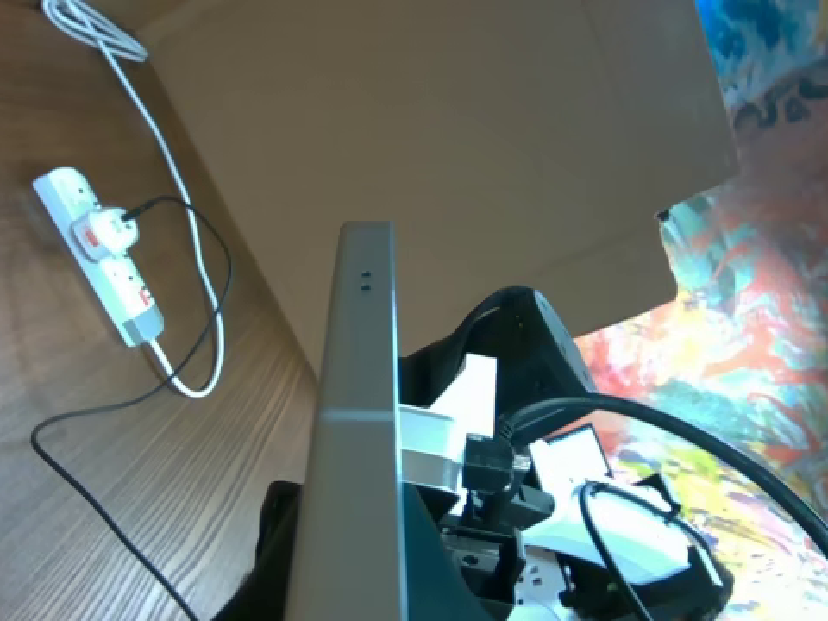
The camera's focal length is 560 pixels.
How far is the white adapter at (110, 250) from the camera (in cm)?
58.9
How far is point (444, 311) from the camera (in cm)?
99.8
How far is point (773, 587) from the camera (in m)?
2.627
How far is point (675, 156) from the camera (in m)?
0.873
